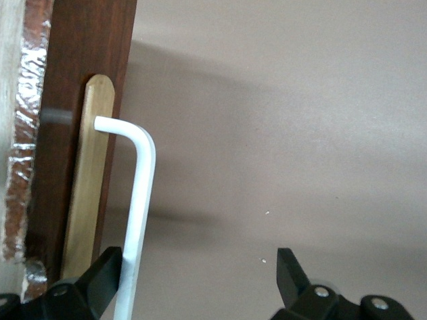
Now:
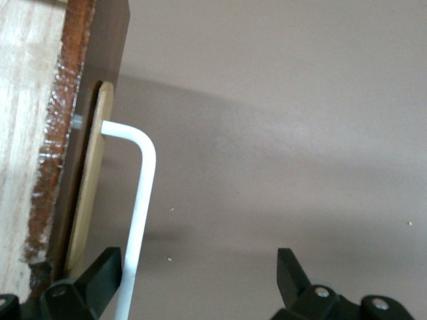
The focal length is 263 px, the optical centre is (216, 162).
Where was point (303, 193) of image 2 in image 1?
[414, 201]
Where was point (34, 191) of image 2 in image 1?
moved
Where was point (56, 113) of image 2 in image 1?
moved
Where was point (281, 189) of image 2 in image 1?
[387, 195]
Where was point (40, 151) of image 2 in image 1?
moved
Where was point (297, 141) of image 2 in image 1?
[410, 142]
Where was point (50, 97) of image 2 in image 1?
moved
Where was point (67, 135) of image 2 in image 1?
moved
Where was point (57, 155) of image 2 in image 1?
moved
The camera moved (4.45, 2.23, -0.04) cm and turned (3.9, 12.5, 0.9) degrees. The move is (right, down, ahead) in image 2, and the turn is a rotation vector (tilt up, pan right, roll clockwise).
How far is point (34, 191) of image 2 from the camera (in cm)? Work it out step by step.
In image 1: it moved, so can't triangulate
Depth by eye ≈ 9.5 cm
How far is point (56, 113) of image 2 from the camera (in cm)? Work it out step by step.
In image 1: it moved, so can't triangulate
Depth by eye ≈ 9.7 cm
